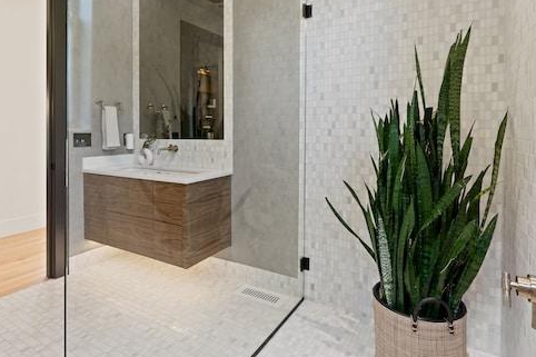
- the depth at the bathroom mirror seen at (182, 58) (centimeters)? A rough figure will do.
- About 272 cm from the camera.
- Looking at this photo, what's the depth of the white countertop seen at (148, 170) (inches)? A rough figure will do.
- Around 93 in.
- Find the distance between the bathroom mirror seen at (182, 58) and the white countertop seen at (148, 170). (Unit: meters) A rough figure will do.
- They're about 0.84 m apart.
